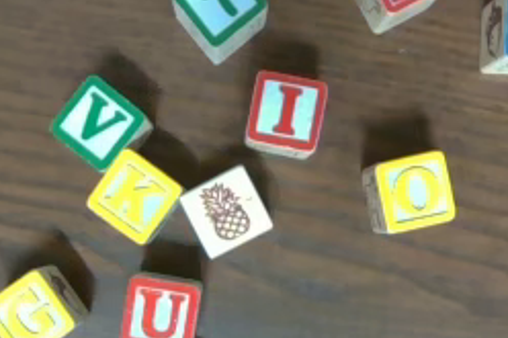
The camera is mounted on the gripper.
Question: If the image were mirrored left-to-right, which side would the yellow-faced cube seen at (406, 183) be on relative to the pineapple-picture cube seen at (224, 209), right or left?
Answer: left

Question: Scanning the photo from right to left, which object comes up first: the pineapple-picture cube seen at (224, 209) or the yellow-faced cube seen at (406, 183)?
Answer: the yellow-faced cube

